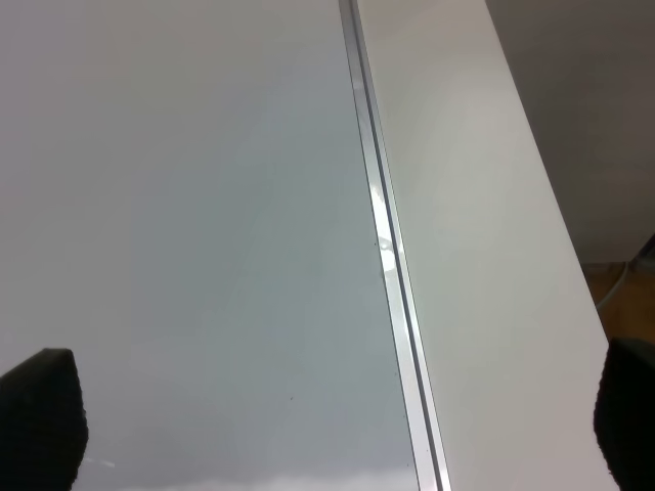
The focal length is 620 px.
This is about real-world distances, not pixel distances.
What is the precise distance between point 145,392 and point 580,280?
324 mm

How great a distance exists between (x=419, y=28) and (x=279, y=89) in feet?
0.602

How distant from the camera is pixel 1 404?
94mm

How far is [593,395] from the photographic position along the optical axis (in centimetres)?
42.3

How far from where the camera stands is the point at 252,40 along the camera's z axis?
62.8 centimetres

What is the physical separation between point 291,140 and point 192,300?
0.181 meters

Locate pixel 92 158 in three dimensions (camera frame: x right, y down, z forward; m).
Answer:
(-0.192, -0.072, 0.508)

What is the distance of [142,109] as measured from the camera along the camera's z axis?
0.549 metres

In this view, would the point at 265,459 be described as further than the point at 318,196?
No

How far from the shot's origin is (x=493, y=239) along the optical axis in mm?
496

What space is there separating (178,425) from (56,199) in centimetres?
20.8

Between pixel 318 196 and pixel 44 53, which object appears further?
pixel 44 53

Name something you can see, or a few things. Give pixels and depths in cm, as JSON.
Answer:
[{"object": "plain white tabletop", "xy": [481, 256], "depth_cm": 48.5}]

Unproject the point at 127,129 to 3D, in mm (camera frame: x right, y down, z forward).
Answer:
(-172, -99, 532)

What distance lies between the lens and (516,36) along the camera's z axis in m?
0.968

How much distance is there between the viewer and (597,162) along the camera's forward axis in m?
1.199

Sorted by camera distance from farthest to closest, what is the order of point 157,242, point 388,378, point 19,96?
point 19,96 > point 157,242 > point 388,378

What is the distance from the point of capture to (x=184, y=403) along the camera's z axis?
0.390m
